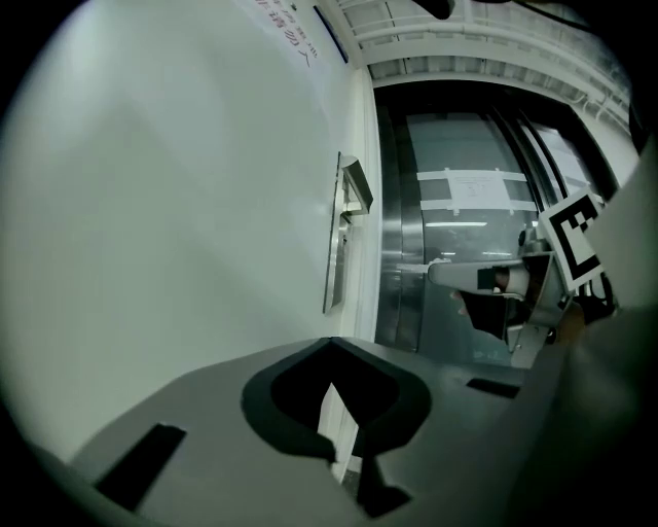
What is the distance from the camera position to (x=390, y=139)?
0.677 meters

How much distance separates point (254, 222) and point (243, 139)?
0.079m

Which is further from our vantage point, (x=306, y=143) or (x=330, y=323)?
(x=330, y=323)

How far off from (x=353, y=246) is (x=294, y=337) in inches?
8.55

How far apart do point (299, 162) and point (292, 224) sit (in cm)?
9.1

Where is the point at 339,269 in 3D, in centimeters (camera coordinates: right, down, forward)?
(2.1, 1.2, 28.4)

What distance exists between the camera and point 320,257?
0.243m

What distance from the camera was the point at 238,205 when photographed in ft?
0.375

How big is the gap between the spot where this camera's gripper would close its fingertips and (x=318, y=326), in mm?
137

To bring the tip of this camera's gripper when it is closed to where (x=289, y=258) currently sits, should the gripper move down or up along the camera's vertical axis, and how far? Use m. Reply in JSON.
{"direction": "up", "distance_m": 0.058}

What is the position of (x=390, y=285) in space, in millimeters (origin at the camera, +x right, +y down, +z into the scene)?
(237, 89, 567)

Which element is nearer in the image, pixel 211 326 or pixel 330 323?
pixel 211 326

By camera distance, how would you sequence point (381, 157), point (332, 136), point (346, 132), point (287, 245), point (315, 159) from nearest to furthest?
point (287, 245) < point (315, 159) < point (332, 136) < point (346, 132) < point (381, 157)

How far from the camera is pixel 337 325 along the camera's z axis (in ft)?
0.976

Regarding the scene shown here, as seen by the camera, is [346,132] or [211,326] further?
[346,132]

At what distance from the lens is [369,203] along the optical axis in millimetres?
259

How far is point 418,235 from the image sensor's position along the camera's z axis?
636 millimetres

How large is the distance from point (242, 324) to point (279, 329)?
5.0cm

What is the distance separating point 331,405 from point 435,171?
102.9cm

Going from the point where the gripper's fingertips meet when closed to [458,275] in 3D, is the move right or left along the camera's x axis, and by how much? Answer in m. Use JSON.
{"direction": "right", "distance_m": 0.125}

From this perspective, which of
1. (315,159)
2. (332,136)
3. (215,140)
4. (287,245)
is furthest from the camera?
(332,136)

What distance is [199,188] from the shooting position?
0.273ft

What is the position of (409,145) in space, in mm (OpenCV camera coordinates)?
(472, -680, 713)

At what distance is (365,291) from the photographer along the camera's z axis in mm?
346

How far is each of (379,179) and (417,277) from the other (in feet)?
1.415

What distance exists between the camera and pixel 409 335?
58.2 cm

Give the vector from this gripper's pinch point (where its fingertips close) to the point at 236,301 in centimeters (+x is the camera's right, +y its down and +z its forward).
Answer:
(-8.4, -2.1, 0.6)
